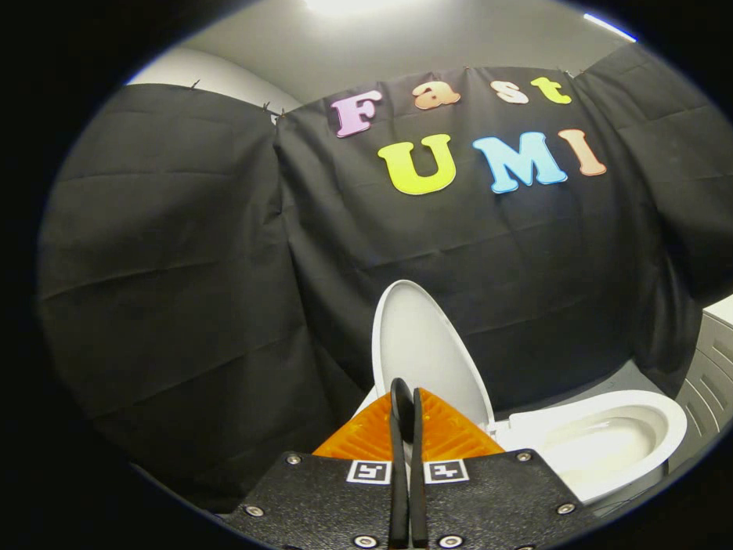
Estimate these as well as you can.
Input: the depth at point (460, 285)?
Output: approx. 0.919 metres
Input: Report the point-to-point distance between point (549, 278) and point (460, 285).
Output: approx. 0.380 metres
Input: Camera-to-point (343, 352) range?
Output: approx. 1.020 metres
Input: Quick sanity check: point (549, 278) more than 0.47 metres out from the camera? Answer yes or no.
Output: yes
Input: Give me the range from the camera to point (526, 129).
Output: approx. 0.831 metres
